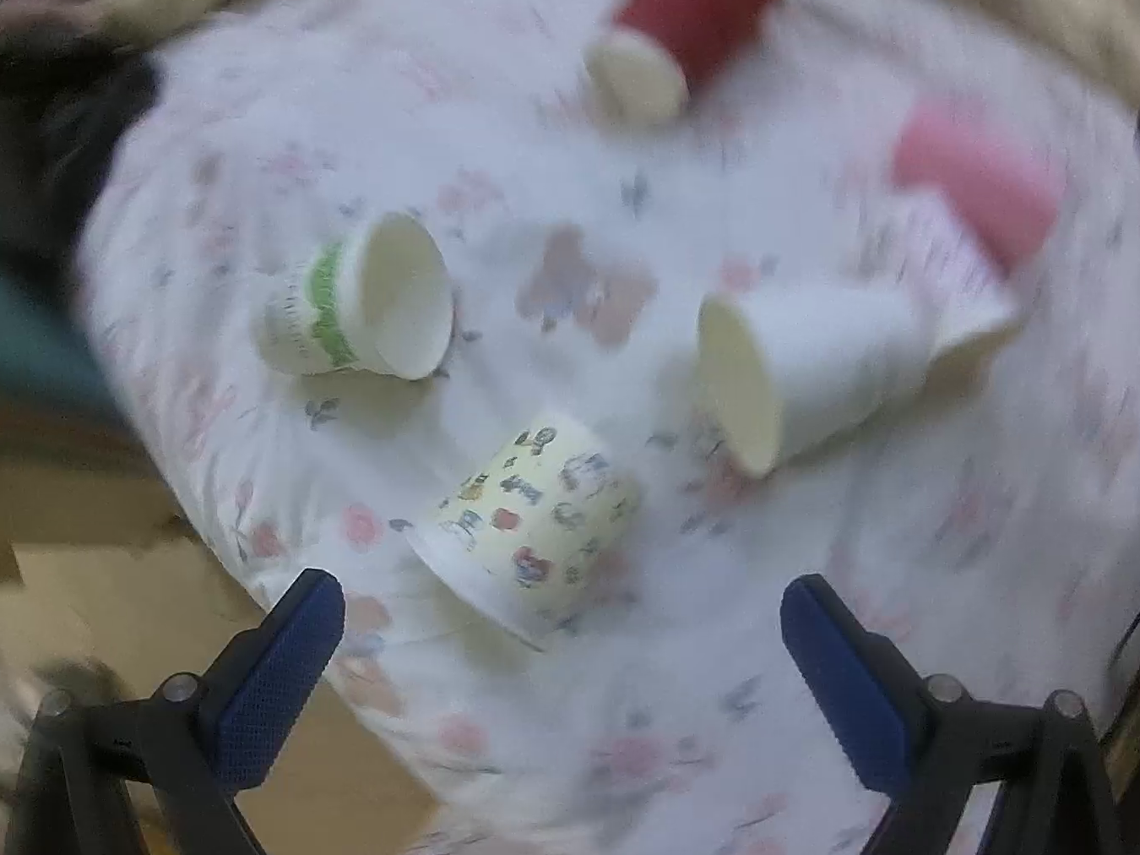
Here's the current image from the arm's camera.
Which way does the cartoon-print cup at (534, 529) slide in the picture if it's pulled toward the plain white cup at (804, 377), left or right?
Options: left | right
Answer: right
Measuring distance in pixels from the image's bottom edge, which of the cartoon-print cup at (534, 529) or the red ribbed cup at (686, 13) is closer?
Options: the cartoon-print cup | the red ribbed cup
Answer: the cartoon-print cup
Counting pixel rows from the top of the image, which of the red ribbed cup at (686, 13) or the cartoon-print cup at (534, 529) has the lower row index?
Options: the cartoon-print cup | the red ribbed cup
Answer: the red ribbed cup
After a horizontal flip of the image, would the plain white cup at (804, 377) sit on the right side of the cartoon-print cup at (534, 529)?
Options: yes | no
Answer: no
